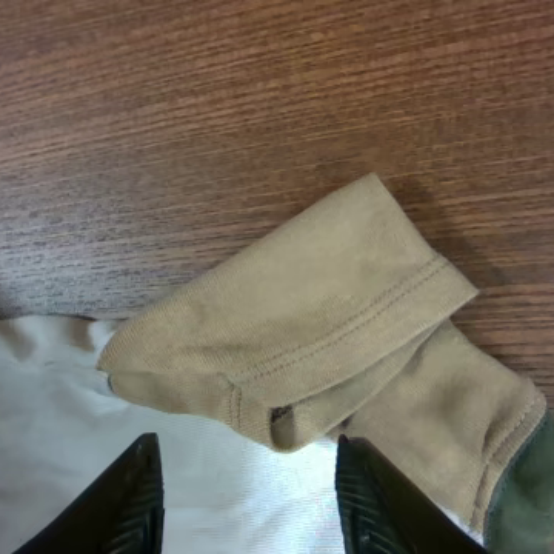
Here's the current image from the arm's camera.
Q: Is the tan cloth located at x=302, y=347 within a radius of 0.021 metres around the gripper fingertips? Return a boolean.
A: False
